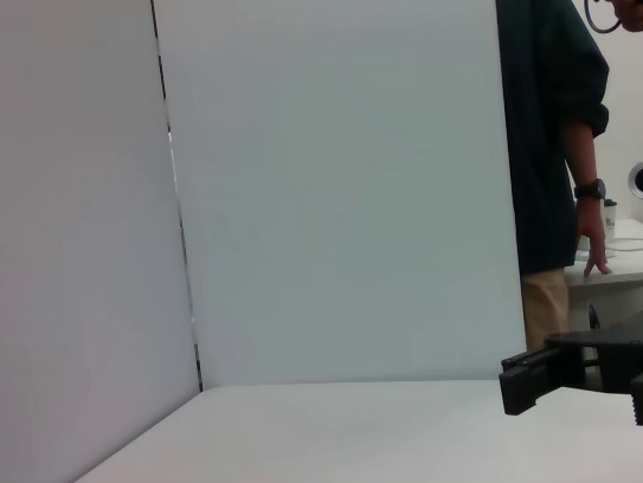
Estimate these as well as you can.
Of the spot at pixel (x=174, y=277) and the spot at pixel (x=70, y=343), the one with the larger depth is the spot at pixel (x=174, y=277).
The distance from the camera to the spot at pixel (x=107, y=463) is 70.1 cm.
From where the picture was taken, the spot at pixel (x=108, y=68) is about 75.7 cm away.
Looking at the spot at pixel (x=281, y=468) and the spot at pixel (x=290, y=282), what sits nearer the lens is the spot at pixel (x=281, y=468).
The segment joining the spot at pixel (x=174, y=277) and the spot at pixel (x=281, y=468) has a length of 30.5 cm.
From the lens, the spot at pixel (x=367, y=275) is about 83.8 cm away.
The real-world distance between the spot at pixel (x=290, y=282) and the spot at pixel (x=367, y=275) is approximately 9.5 cm.
